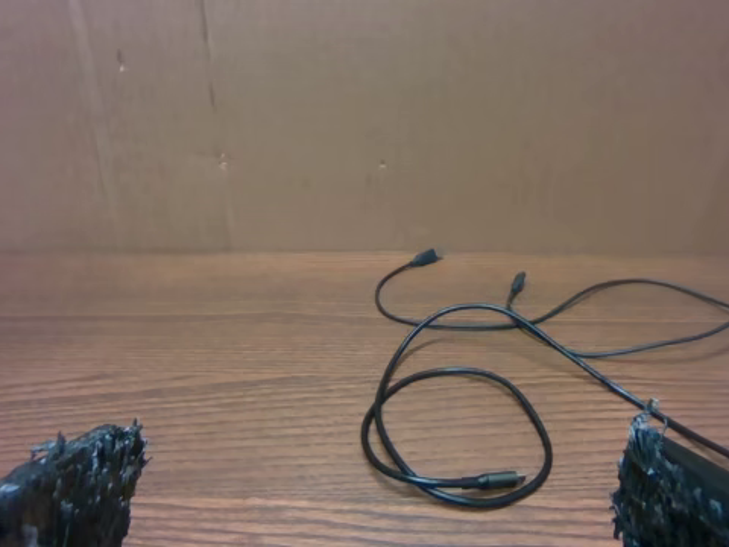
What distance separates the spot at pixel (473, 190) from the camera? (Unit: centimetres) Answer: About 60.0 cm from the camera.
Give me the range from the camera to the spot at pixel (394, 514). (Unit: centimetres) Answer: It's about 28.9 cm away.
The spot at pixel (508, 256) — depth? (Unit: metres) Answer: The camera is 0.622 m from the spot at pixel (508, 256).
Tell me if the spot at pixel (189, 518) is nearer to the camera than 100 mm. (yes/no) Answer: no
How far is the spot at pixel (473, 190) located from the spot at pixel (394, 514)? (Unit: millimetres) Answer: It comes to 411 mm.
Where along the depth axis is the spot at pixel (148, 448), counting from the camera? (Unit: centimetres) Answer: Depth: 34.0 cm.
